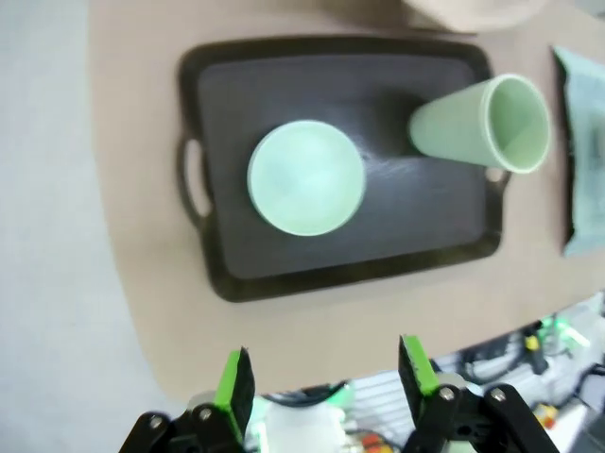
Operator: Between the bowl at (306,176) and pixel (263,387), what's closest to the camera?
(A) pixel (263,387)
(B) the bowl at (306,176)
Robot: B
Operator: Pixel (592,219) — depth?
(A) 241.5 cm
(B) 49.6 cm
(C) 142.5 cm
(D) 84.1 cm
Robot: B
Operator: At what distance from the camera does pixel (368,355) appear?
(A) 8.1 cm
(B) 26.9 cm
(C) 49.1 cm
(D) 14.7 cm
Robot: C
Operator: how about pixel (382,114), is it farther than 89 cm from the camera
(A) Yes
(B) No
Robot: B
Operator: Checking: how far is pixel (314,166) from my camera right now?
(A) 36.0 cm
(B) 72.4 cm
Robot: A
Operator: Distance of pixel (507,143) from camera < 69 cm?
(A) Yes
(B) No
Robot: A
